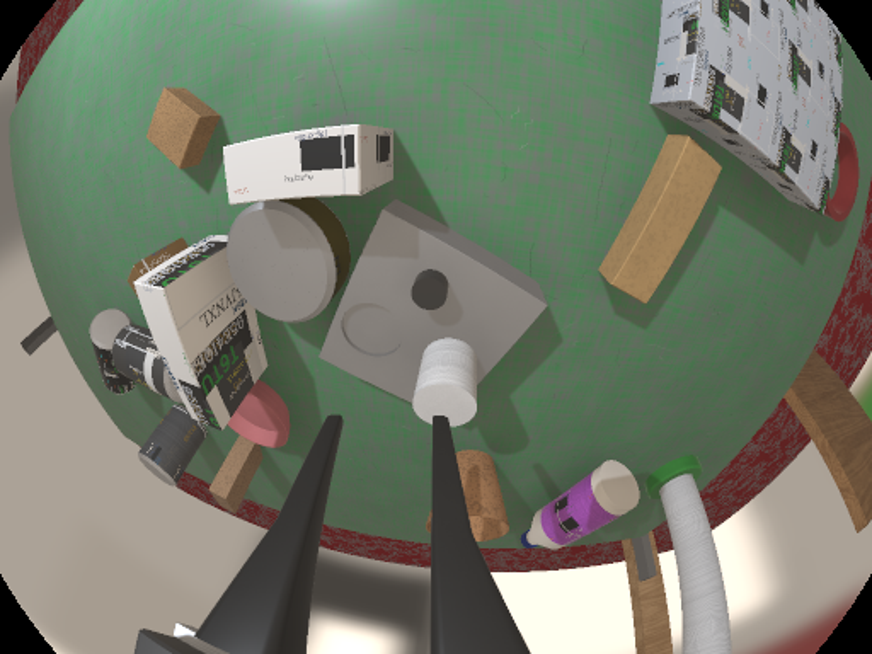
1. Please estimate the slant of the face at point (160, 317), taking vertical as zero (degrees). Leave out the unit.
90
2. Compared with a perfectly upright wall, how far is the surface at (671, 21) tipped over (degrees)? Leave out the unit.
0
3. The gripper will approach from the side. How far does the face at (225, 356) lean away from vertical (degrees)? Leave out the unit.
0
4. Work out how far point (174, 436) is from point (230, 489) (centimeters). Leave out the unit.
13
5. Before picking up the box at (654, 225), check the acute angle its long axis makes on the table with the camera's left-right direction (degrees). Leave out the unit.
70
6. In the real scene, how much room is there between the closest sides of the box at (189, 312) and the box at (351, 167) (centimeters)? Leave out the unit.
6
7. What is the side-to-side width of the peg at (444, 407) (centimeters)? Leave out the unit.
4
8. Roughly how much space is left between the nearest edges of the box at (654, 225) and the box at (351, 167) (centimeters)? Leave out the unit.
14
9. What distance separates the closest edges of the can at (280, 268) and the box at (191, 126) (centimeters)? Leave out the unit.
7
